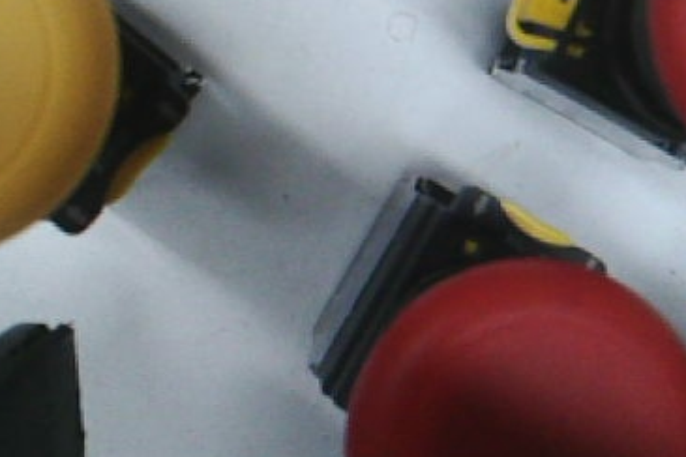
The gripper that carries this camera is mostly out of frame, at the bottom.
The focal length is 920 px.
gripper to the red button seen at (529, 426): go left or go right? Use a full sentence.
Aligning the TCP with the red button seen at (529, 426) requires a shift to the right.
